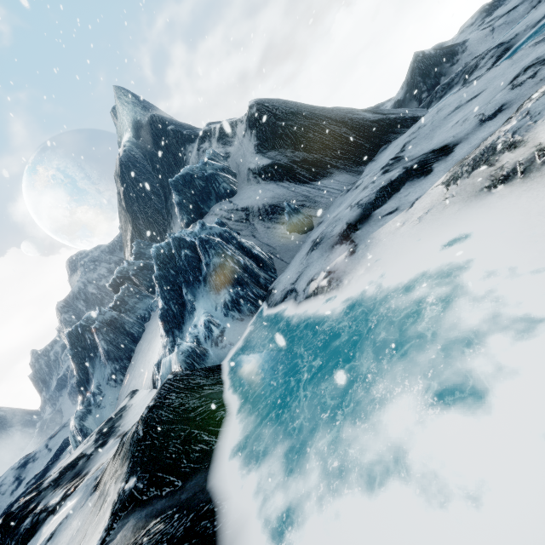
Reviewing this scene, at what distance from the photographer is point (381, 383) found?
13.3 ft

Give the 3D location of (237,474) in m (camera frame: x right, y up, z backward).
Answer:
(-0.60, -3.46, -4.66)

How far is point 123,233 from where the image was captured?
38.2 m

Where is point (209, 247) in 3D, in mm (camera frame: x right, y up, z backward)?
(-3423, 1355, -14703)

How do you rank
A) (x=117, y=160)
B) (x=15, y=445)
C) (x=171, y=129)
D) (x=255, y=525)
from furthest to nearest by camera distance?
1. (x=15, y=445)
2. (x=117, y=160)
3. (x=171, y=129)
4. (x=255, y=525)

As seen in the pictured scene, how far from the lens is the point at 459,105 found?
12.0 m

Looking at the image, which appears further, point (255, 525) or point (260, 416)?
point (260, 416)

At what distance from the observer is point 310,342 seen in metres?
6.65

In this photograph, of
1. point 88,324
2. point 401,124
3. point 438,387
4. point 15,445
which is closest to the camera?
point 438,387

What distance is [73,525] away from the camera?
7.07 meters

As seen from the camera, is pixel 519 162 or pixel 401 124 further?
pixel 401 124

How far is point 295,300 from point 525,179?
6167 mm

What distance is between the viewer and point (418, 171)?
869 centimetres

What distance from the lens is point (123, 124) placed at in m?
44.1

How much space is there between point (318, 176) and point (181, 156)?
71.8ft

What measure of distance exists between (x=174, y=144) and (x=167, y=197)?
6.75 meters

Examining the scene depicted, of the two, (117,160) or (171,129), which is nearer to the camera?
(171,129)

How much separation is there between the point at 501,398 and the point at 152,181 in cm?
4052

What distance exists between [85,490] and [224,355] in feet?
18.5

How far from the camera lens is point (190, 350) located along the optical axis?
10367 millimetres

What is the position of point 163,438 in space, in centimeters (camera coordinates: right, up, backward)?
(-246, -374, -612)

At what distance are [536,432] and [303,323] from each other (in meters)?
5.50

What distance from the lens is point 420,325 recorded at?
432 cm
